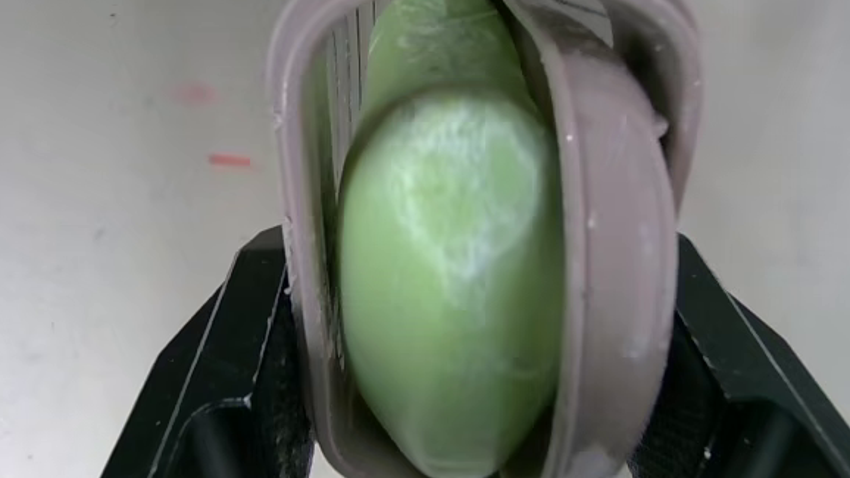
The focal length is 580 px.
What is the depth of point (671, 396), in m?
0.063
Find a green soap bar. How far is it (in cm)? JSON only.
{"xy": [450, 222], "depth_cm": 5.5}
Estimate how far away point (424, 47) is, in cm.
6.7
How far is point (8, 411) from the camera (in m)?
0.168
